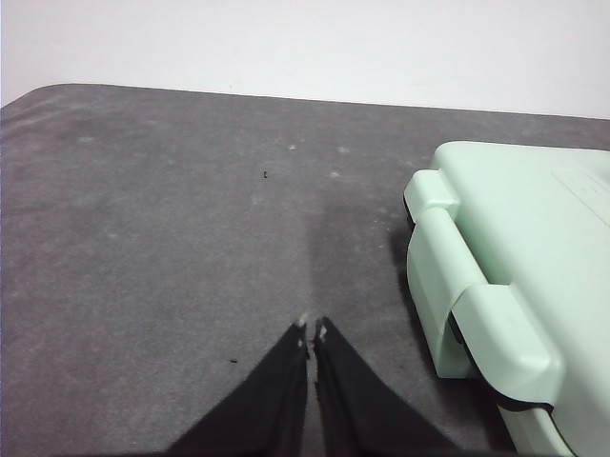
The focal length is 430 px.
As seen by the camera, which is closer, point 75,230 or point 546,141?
point 75,230

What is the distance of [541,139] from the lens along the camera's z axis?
2.054ft

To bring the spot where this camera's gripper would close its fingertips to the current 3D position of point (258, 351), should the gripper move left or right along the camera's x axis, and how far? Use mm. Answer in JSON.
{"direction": "left", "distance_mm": 35}

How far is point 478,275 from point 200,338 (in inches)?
6.82

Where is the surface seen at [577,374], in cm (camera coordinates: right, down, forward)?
(10.2, 5.6, 16.7)

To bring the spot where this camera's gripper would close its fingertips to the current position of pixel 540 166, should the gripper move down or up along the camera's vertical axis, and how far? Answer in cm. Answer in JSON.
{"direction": "up", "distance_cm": 7.5}

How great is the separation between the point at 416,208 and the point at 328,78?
17.95 inches

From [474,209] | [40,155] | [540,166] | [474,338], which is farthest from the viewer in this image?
[40,155]

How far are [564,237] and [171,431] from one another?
0.23 m

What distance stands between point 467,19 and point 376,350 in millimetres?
572

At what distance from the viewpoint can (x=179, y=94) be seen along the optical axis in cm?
68.2

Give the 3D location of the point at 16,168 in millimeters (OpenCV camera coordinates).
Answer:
(-300, -61, 442)

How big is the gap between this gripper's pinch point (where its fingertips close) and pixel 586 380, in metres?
0.11

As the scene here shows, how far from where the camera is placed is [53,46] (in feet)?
2.12

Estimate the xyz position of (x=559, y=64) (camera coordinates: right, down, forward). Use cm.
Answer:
(39.2, -26.2, 69.0)

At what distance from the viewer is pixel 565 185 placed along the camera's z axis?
28.7cm

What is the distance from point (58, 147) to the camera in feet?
1.61

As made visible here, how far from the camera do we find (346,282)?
13.17 inches

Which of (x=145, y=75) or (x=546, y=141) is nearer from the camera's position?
(x=546, y=141)

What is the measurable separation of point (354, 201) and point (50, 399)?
0.30 meters

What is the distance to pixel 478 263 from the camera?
243mm

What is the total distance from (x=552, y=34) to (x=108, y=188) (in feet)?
2.19

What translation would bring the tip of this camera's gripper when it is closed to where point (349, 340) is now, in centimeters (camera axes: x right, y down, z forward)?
(2.4, 4.4, 16.4)

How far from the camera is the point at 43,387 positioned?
24.1 centimetres

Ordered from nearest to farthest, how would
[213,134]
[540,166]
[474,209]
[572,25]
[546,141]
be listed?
[474,209] < [540,166] < [213,134] < [546,141] < [572,25]

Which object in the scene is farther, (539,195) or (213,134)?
(213,134)

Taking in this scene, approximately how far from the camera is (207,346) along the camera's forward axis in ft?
0.90
